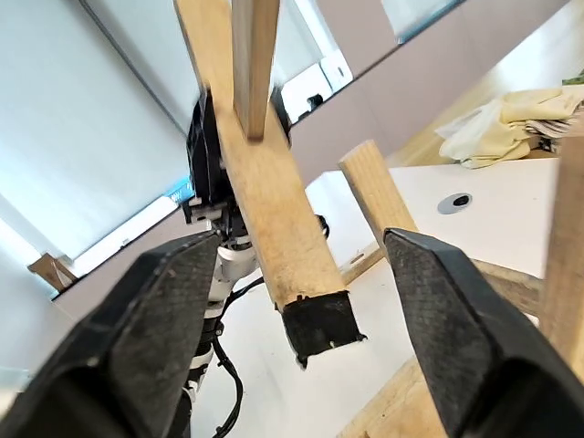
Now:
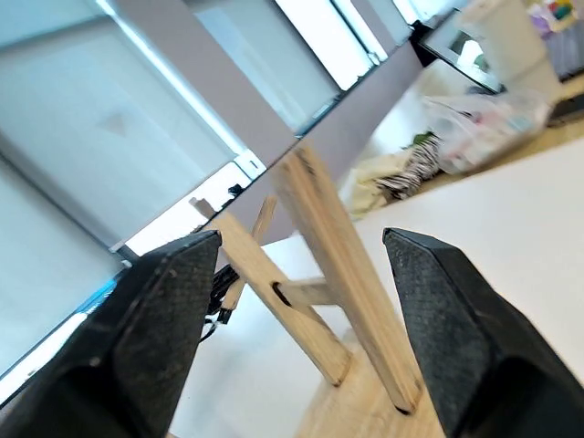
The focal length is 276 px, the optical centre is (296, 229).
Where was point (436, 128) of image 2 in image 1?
out of view
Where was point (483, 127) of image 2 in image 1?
out of view
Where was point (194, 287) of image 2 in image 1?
on the gripper
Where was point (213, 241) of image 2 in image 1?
on the gripper
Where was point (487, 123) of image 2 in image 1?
out of view
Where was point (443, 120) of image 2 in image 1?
out of view
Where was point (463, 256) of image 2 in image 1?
on the gripper
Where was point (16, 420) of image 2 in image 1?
on the gripper
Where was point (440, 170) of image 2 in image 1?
out of view
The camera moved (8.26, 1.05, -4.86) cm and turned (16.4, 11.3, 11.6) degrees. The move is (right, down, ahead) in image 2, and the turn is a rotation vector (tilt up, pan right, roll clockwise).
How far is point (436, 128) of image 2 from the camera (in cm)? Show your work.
Same point in image 1: out of view, so can't triangulate
Estimated depth: about 55.0 cm
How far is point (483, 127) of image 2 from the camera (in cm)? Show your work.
Same point in image 1: out of view, so can't triangulate
Estimated depth: about 48.1 cm
